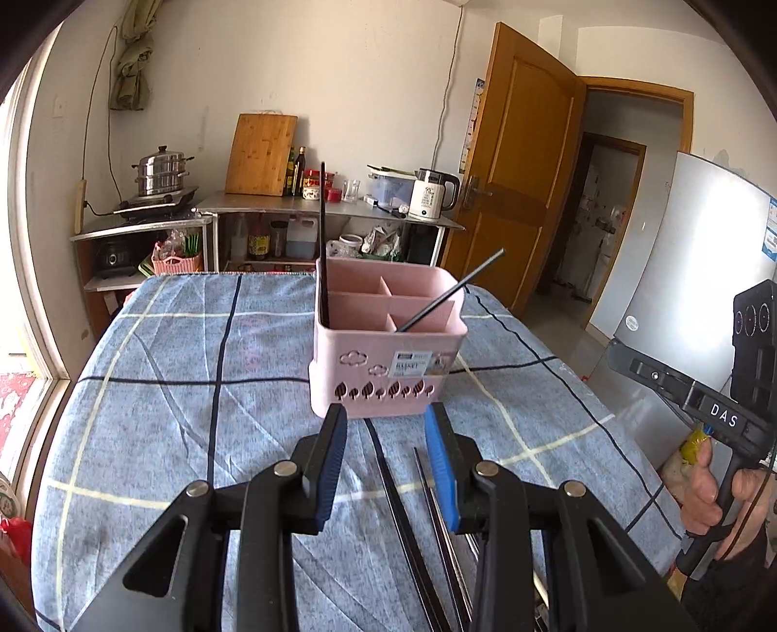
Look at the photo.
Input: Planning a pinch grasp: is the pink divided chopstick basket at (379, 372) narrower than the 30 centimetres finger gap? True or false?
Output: true
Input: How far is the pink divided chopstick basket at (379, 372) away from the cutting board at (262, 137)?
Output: That's roughly 144.9 centimetres.
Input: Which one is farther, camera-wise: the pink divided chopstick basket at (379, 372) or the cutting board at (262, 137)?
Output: That would be the cutting board.
